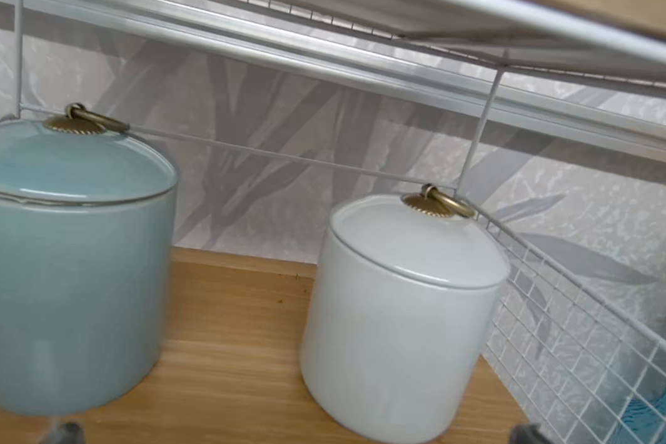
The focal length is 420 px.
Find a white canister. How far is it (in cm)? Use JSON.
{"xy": [412, 269], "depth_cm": 14.9}
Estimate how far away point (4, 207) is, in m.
0.132
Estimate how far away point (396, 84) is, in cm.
36.2
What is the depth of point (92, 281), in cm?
14.7
